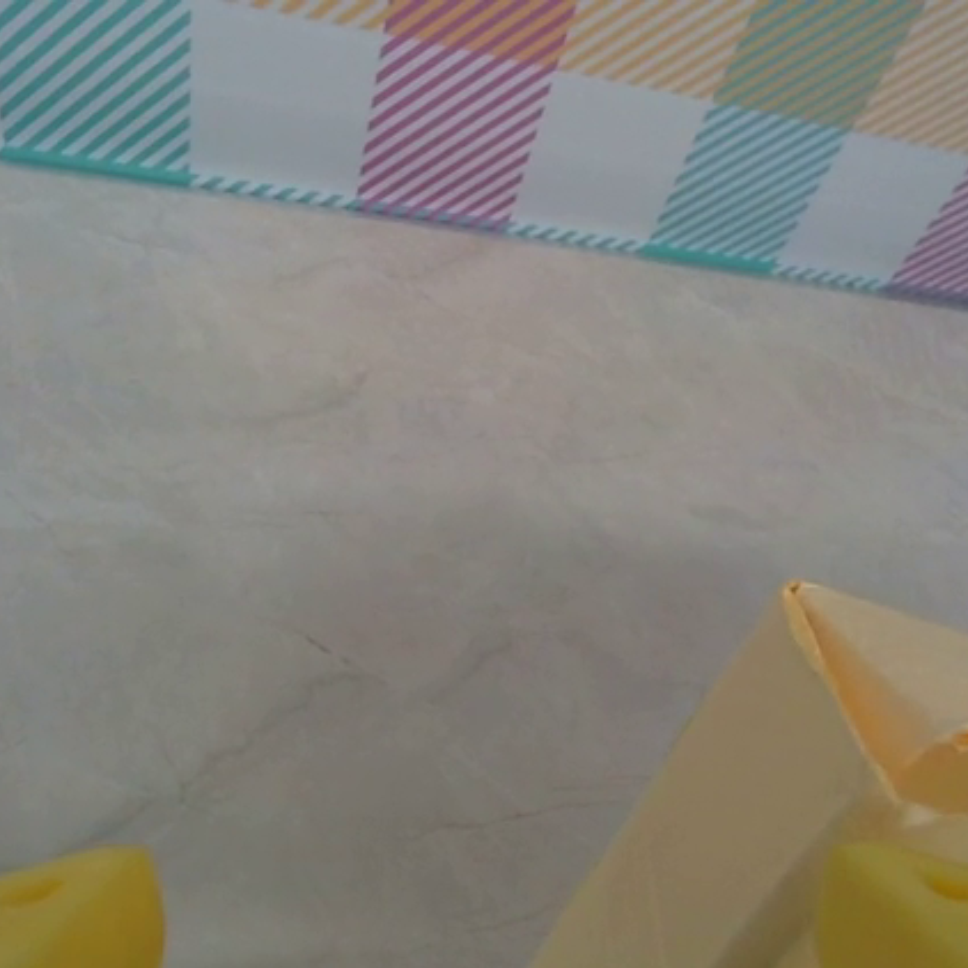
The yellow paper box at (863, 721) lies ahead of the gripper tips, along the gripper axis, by 19 mm.
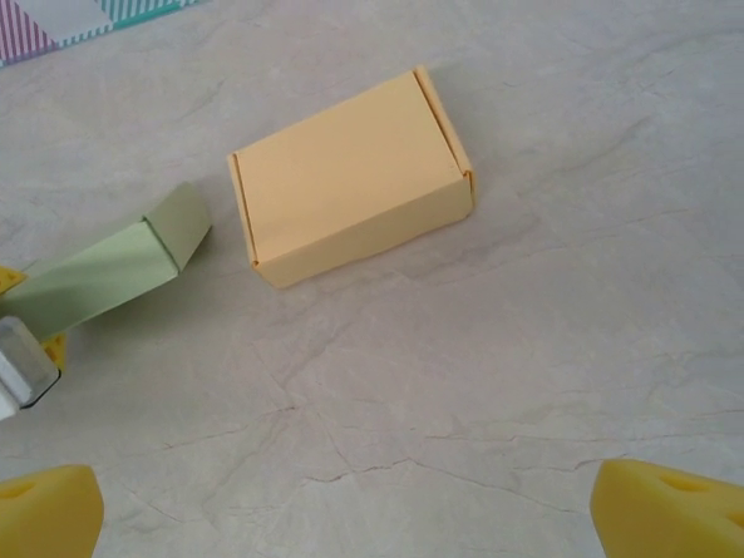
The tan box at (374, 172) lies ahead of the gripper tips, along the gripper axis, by 255 mm.
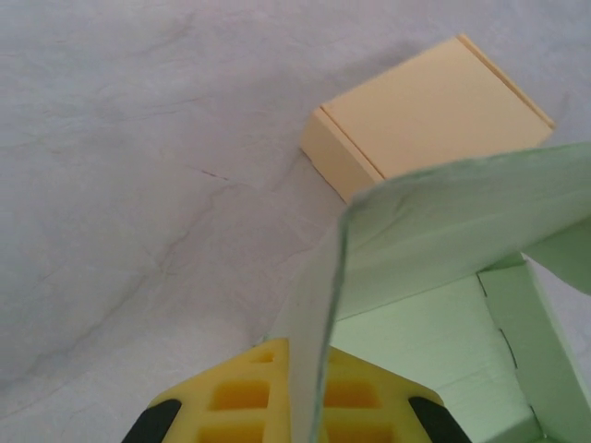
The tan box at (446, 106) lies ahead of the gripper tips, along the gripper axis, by 182 mm.
